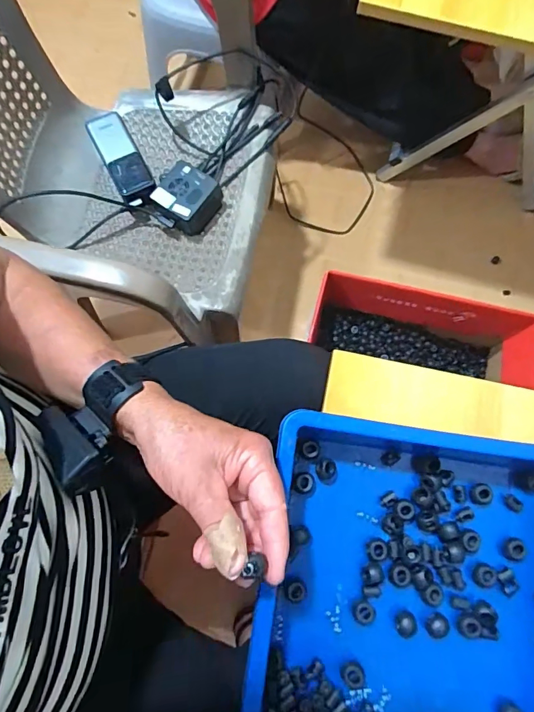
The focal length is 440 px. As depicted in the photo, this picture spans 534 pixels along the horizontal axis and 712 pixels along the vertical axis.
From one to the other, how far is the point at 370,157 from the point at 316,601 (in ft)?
3.326

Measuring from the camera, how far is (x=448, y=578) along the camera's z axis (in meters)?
0.350

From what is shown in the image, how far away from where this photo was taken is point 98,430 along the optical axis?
30.9 centimetres

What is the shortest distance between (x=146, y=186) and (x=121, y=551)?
0.489 meters

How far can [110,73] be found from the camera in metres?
1.031

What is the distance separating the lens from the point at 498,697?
33.8cm

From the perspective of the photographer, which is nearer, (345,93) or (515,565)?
(515,565)

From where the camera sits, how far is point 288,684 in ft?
1.083

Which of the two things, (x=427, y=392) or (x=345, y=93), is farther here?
(x=345, y=93)

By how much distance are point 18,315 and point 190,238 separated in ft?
1.195

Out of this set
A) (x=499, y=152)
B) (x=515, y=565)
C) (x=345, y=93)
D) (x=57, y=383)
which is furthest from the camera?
(x=499, y=152)

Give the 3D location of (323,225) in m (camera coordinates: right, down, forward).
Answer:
(0.129, -0.296, 0.993)

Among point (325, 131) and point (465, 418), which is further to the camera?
point (325, 131)

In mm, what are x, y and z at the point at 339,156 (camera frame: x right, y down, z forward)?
(174, -480, 1051)

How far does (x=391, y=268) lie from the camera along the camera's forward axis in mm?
969

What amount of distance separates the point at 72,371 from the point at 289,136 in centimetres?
89.7

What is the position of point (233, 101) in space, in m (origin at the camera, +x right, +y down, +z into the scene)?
(-0.053, -0.397, 0.682)

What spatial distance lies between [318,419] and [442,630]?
18.8cm

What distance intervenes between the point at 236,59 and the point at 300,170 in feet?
1.343

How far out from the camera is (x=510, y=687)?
1.111 feet

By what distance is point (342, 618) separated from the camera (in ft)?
1.140

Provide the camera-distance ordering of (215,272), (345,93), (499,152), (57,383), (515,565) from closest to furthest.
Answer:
(57,383)
(515,565)
(215,272)
(345,93)
(499,152)

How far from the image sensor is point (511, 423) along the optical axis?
1.287 ft
